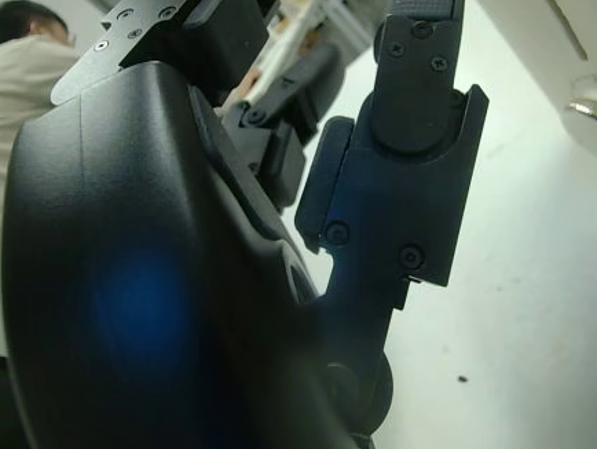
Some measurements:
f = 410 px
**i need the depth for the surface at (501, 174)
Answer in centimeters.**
19.6 cm

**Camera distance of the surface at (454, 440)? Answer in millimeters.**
143 mm

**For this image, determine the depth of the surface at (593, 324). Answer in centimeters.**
12.7 cm

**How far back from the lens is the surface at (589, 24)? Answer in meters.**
0.093 m

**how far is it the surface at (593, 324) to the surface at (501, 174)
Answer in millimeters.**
89 mm

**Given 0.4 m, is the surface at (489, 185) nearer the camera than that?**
Yes

